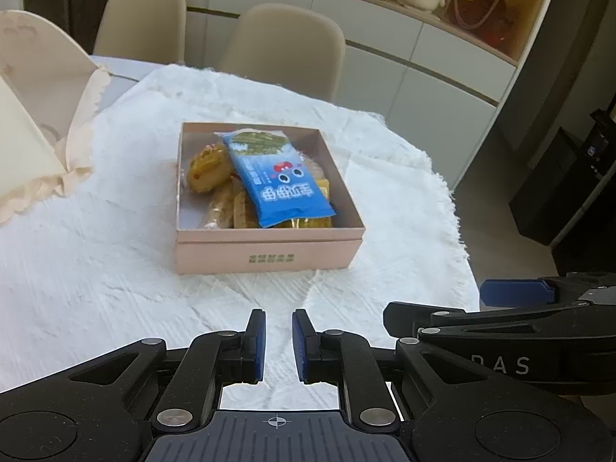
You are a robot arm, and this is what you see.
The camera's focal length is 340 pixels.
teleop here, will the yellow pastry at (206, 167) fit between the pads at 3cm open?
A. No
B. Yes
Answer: A
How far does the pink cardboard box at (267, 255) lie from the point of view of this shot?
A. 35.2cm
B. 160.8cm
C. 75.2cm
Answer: A
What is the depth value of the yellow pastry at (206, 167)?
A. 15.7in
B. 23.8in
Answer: A
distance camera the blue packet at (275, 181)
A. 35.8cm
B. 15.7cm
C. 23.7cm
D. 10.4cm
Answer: A
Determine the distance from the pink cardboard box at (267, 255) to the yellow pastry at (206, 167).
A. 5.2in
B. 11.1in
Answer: A
